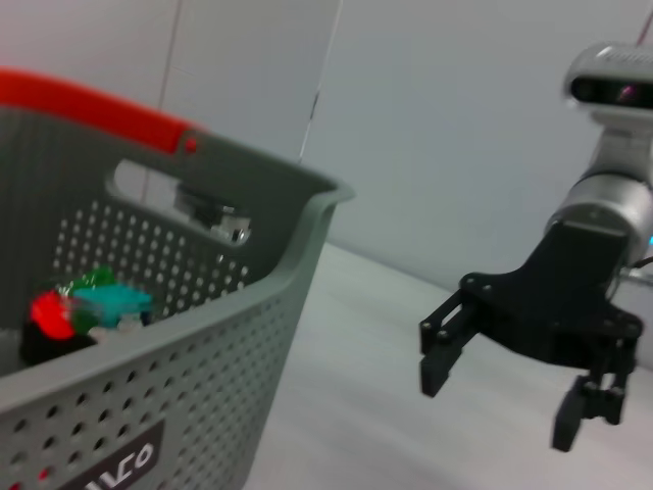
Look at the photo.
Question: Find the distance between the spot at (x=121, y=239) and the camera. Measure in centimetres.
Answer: ~41.2 centimeters.

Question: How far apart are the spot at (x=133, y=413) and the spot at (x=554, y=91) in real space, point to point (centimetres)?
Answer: ~69.9 centimeters.

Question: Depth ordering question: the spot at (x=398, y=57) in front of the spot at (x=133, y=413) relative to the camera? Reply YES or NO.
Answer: NO.

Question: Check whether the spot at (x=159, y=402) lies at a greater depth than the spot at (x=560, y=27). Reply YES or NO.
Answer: NO.

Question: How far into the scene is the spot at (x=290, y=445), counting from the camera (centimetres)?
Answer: ~41.8 centimeters.

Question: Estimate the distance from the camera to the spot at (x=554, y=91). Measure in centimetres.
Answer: ~76.2 centimeters.

